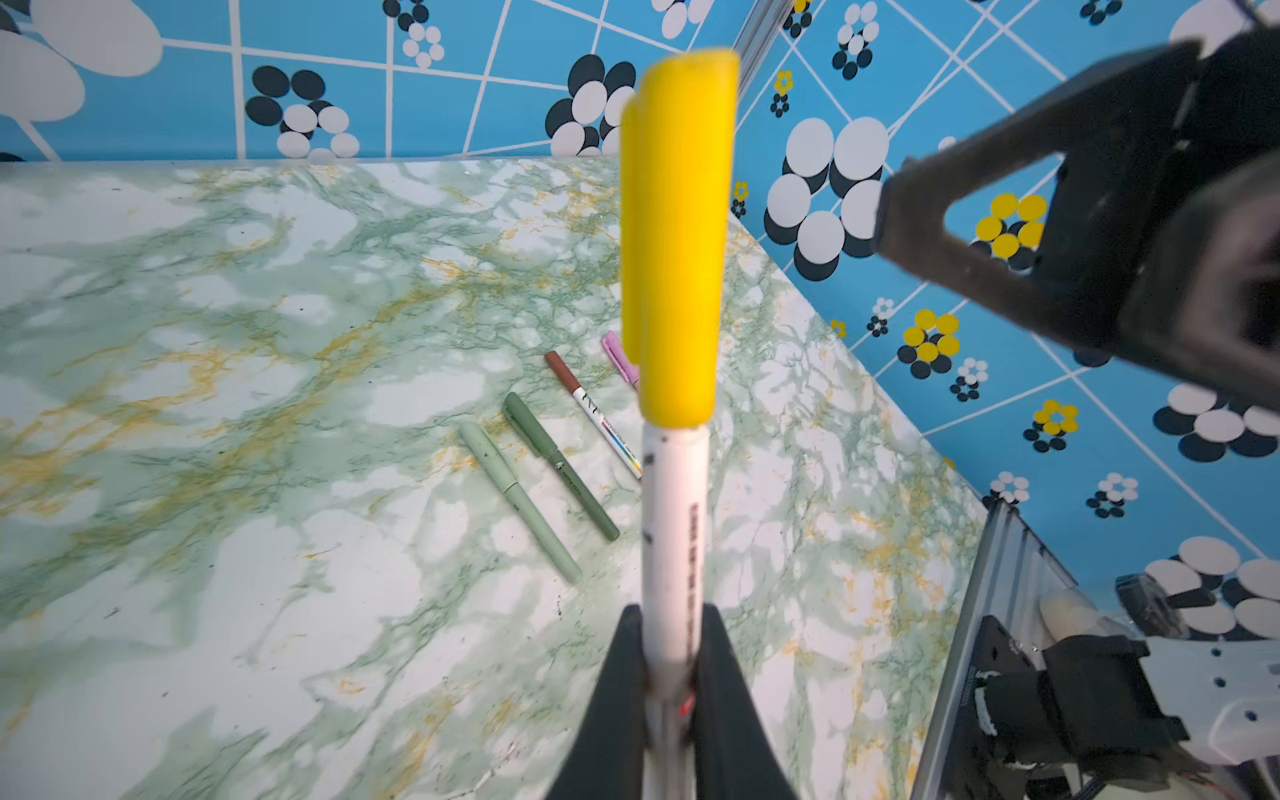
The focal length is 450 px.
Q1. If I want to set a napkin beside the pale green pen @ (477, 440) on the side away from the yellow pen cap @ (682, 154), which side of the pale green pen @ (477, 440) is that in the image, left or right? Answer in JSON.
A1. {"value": "left"}

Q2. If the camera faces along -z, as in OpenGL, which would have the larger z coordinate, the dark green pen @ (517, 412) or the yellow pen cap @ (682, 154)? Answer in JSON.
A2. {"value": "the yellow pen cap"}

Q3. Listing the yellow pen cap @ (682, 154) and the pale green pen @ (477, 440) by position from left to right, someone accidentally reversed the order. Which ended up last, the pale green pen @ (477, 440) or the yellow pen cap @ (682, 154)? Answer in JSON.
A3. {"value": "the pale green pen"}

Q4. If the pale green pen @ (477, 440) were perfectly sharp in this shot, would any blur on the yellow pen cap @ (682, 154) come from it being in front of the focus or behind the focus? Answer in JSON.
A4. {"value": "in front of the focus"}

